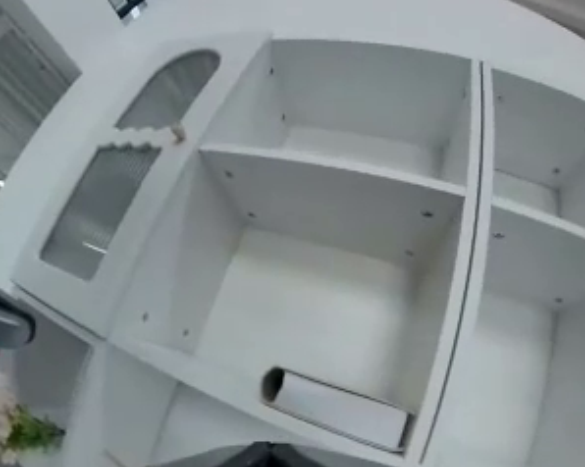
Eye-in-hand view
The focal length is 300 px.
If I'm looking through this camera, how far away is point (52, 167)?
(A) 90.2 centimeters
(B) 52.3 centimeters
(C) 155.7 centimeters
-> (A)
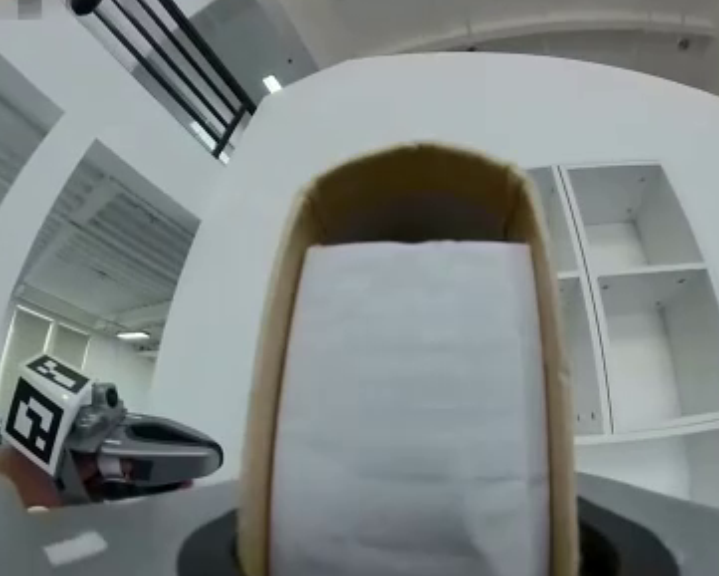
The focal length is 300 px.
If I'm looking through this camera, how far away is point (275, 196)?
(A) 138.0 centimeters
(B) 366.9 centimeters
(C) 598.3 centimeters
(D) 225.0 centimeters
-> (A)
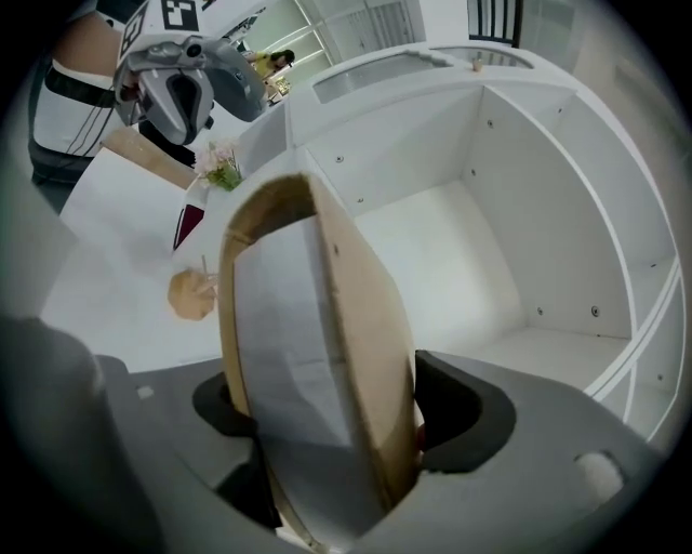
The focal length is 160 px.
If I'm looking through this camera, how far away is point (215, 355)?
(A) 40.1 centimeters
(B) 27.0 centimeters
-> (A)
